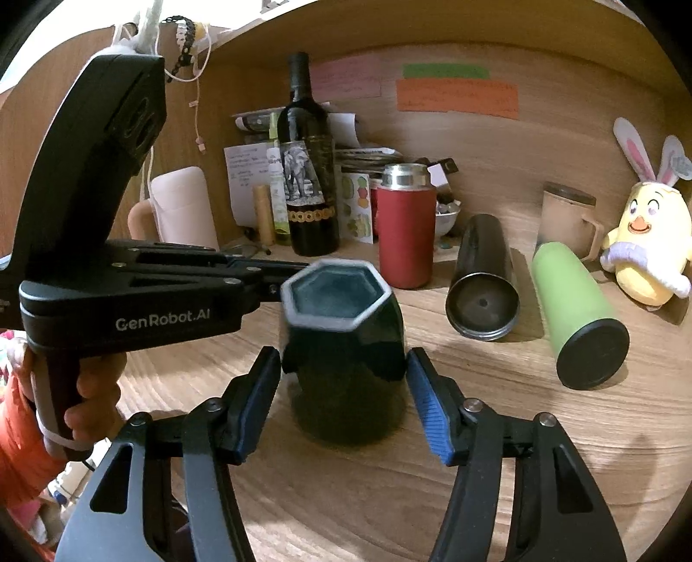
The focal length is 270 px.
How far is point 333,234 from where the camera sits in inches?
14.91

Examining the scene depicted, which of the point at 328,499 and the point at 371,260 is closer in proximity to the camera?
the point at 328,499

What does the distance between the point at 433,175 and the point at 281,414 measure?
1.168 feet

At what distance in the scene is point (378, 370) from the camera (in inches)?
4.27

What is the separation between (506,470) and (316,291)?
0.148 m

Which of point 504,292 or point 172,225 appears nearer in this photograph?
point 504,292

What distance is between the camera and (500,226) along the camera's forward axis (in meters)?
0.287

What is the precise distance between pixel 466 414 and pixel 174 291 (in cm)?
9.7

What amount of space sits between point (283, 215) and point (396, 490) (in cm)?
38.4

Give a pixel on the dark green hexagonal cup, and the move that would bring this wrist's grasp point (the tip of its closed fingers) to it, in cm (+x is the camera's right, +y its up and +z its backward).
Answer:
(346, 346), offset (0.1, 1.4, 3.1)

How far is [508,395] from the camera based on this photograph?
0.149m

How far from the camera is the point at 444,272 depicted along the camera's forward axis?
31.4 cm

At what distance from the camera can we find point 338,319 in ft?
0.327

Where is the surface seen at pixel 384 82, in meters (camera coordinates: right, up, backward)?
(0.077, 0.361, -0.366)

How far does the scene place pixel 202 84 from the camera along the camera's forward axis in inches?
12.00

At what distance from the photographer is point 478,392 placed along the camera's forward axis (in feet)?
0.519

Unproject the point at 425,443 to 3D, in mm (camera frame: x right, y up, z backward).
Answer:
(50, -92, -132)

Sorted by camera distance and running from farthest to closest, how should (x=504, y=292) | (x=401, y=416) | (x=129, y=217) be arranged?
(x=129, y=217), (x=504, y=292), (x=401, y=416)
